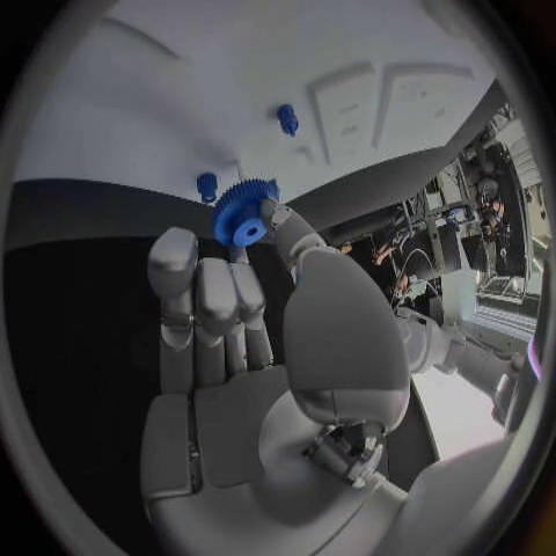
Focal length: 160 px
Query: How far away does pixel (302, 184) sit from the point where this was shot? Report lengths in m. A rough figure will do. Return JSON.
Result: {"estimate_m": 0.23}
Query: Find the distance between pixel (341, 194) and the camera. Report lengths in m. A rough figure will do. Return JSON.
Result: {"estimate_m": 0.31}
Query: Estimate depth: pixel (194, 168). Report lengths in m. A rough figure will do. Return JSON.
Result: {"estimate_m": 0.13}
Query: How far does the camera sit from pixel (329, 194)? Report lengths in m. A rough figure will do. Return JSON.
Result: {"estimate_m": 0.30}
